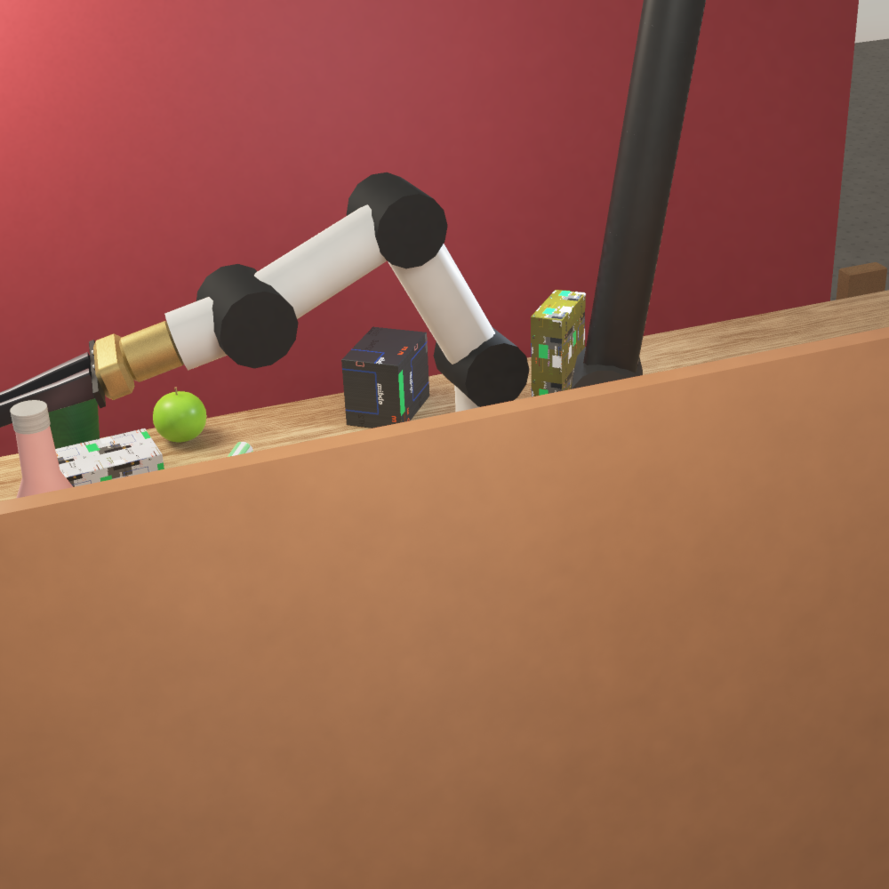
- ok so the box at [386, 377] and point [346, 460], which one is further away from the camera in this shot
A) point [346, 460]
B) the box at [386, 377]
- B
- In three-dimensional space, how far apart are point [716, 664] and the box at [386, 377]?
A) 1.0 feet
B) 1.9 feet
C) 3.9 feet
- B
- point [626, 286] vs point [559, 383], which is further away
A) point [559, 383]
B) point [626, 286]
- A
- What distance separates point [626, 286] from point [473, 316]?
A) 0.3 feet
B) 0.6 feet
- B
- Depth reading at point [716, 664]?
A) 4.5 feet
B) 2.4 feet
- A
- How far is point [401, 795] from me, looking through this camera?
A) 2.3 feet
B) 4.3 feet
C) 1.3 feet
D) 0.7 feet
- B
